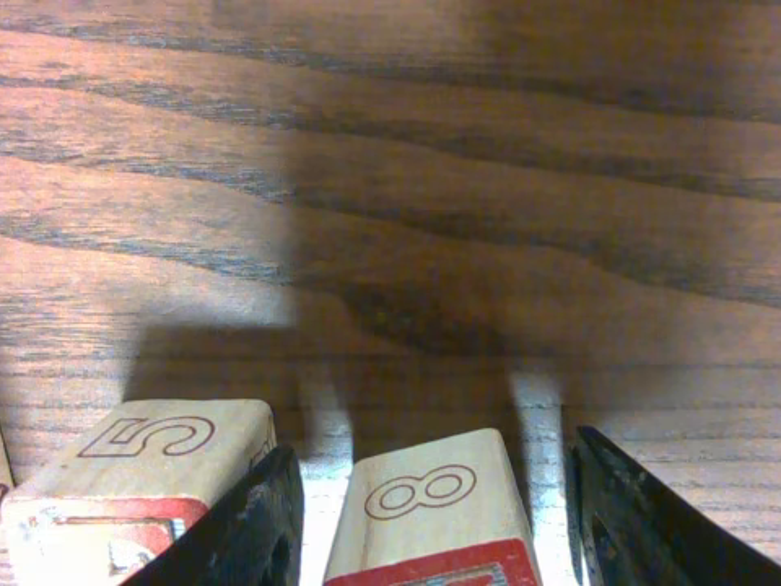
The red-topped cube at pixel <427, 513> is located 0.016m from the end effector's fingertips.
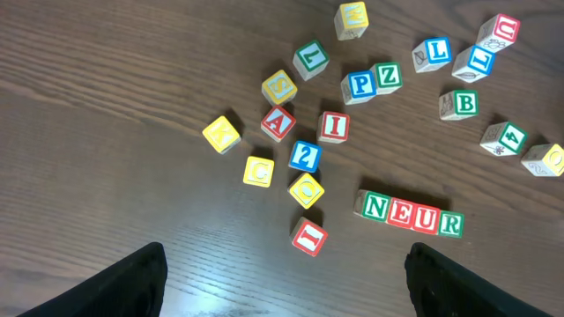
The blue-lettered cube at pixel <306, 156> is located 0.227m from the end effector's fingertips.
